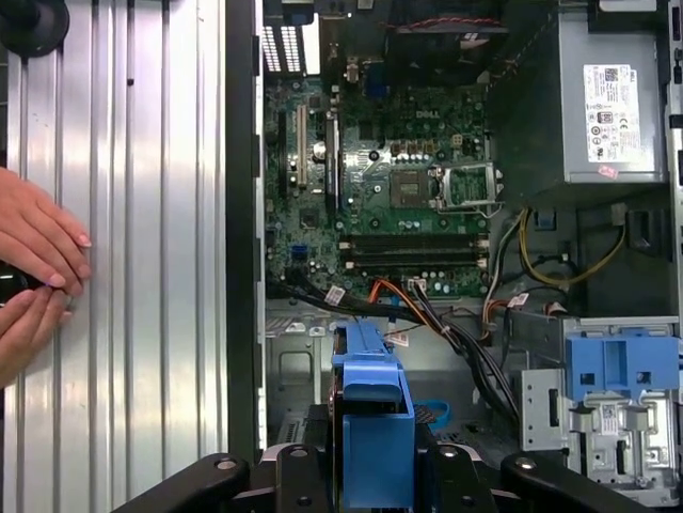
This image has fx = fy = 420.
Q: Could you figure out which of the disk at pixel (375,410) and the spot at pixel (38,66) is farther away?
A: The spot at pixel (38,66).
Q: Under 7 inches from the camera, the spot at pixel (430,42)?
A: No.
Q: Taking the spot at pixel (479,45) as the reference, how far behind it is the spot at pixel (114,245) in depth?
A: Approximately 4.9 inches.
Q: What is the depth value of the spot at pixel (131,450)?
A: Approximately 18.5 inches.
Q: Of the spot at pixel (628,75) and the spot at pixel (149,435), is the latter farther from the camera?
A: Yes.
